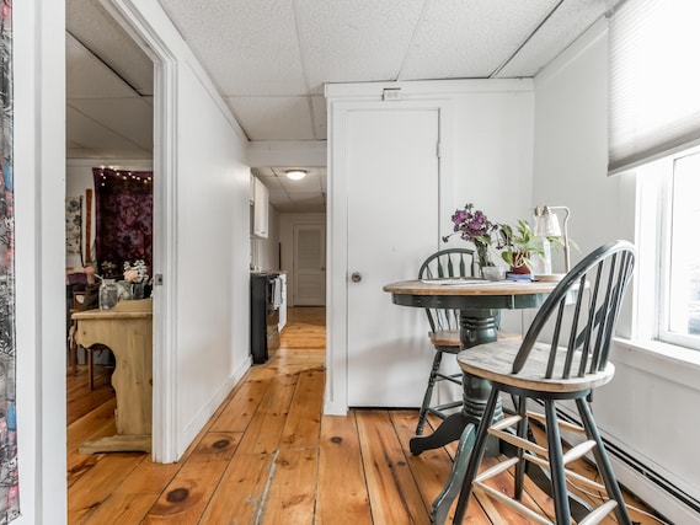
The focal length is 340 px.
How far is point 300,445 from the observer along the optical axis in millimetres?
1786

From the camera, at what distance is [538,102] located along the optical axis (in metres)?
2.16

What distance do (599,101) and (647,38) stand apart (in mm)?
337

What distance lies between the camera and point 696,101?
1184 mm

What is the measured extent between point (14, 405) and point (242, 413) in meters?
1.55

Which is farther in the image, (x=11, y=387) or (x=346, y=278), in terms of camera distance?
(x=346, y=278)

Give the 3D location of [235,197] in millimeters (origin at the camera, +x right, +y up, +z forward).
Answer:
(-953, 539, 2759)

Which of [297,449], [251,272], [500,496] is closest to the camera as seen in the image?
[500,496]

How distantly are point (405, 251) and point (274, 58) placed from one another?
4.51 ft

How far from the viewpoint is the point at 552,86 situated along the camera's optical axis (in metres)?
2.02

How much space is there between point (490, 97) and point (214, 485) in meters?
2.63

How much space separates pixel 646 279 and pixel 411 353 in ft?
4.08

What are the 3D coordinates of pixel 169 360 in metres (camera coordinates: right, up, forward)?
(-0.88, -0.48, 1.60)

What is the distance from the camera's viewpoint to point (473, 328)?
1.52 meters

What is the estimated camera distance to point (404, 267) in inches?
87.2

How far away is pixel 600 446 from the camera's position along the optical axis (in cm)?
103

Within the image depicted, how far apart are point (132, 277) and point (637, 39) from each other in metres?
2.76

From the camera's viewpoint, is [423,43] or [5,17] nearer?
[5,17]

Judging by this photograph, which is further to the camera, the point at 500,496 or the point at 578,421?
the point at 578,421

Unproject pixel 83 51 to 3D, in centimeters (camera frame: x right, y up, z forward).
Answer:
(-141, 112, 173)

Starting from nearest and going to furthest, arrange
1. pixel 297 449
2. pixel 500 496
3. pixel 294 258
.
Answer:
pixel 500 496, pixel 297 449, pixel 294 258

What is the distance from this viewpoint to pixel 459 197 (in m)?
2.21

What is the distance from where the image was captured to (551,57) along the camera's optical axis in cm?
196
